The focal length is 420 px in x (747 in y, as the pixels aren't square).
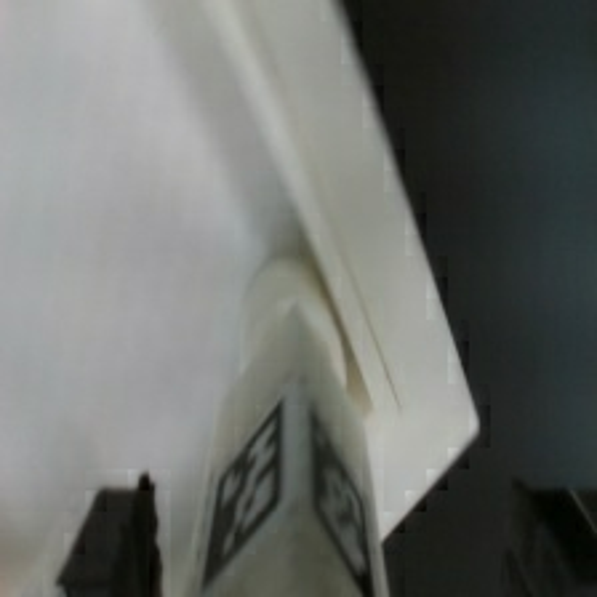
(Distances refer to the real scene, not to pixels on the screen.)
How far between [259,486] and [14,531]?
119mm

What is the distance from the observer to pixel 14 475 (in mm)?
148

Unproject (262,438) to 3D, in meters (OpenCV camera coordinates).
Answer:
(-0.009, 0.018, 0.092)

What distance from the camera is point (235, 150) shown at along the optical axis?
0.456ft

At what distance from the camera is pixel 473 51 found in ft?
0.483

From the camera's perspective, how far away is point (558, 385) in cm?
17.7

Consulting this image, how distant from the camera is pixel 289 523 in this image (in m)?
0.072

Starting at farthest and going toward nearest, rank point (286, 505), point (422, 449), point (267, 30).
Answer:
point (422, 449)
point (267, 30)
point (286, 505)

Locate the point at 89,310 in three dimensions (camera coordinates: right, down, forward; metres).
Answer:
(-0.071, 0.003, 0.141)

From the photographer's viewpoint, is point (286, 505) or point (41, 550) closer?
point (286, 505)

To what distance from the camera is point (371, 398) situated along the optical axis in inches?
5.25

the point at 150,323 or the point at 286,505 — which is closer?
the point at 286,505

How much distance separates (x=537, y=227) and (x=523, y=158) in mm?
17

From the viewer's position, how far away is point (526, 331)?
0.557 feet

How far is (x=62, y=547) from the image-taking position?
0.155m

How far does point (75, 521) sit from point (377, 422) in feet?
0.362

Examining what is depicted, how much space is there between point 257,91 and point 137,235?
5.4 centimetres

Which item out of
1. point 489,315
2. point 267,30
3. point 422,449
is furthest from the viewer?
point 489,315

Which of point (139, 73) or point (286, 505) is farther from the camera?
point (139, 73)

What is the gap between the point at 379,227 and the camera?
124 millimetres

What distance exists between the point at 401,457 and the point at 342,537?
6.4 centimetres

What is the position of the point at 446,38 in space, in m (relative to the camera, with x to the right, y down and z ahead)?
(0.049, -0.049, 0.145)
